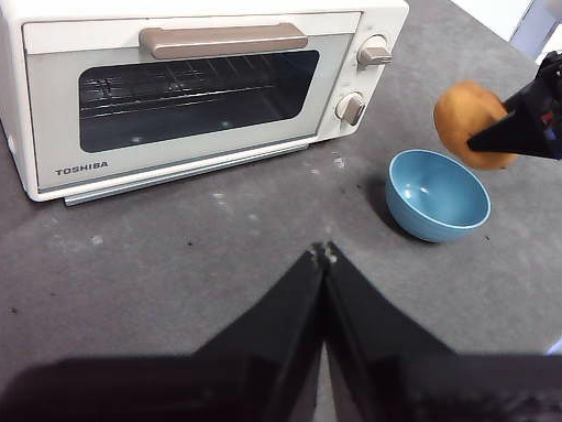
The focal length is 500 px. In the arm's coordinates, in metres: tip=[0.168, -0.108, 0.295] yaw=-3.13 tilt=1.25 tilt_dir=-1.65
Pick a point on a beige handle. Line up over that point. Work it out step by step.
Beige handle: at (252, 39)
Going straight down, the gripper lands: below the image
Gap right in the image ≈ -0.035 m
Gap up in the image ≈ 0.290 m
Image right, in the arm's axes = (cos(yaw), sin(yaw)) = (cos(-3.13), sin(-3.13)) = (-1.000, -0.012)
Image up, in the arm's axes = (-sin(yaw), cos(yaw)) = (0.012, -1.000)
Move = gap right · image right + gap up · image up = -0.035 · (-1.000, -0.012) + 0.290 · (0.012, -1.000) = (0.038, -0.290) m
Goal = tip + move = (0.168, -0.108) + (0.038, -0.290) = (0.206, -0.398) m
Distance to move = √(0.038² + (-0.290)²) = 0.292 m
Lined up to begin with (within 0.02 m)? 0.292 ≥ 0.02, so no
